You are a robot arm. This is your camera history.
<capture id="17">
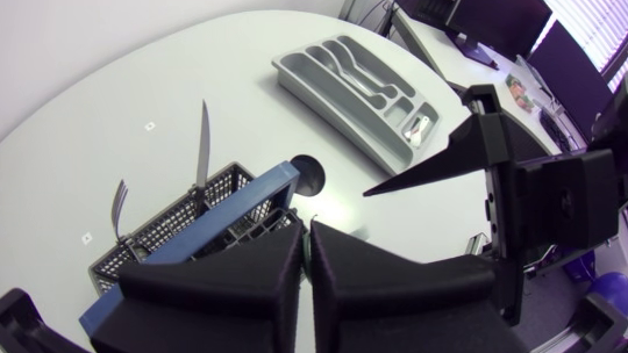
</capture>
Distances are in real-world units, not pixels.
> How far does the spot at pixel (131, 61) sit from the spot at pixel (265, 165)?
~16.9 in
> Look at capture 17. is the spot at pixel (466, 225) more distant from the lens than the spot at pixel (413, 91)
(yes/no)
no
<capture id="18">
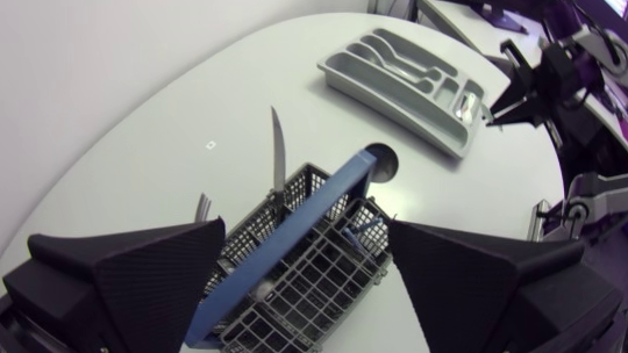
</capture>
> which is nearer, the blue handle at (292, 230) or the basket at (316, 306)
the blue handle
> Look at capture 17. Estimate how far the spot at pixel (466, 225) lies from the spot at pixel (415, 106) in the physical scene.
~12.0 in
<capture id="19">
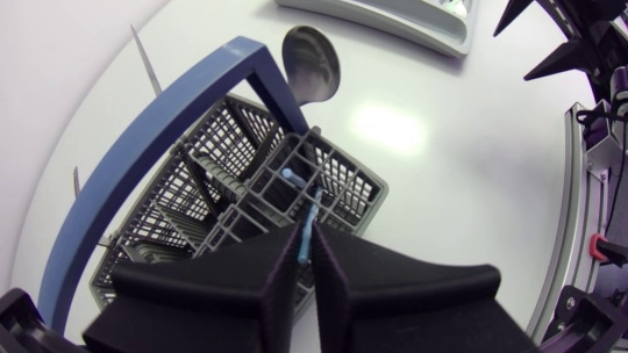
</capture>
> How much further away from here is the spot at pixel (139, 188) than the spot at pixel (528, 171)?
~2.1 in
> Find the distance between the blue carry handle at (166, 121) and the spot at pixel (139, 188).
~12.4 in
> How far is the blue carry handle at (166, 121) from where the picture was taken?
~2.9 in
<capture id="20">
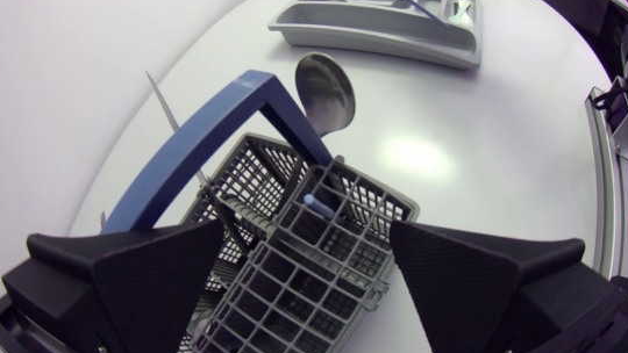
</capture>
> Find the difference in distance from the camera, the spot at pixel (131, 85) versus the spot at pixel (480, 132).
~8.8 in
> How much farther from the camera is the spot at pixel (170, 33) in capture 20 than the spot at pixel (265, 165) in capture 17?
3.8 in
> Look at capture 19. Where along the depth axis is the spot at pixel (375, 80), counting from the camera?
~12.8 in
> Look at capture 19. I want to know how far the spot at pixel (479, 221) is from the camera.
~9.9 in
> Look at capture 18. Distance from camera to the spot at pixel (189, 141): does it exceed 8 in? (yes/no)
yes
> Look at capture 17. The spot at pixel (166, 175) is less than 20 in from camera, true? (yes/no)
yes
